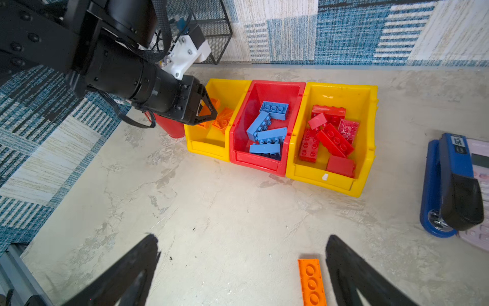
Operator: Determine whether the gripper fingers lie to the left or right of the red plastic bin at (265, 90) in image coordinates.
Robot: Left
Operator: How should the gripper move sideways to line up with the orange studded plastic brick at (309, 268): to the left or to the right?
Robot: Right
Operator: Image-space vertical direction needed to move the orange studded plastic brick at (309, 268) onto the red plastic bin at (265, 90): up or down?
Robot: Up
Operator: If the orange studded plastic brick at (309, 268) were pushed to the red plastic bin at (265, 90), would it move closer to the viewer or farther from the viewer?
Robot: Farther
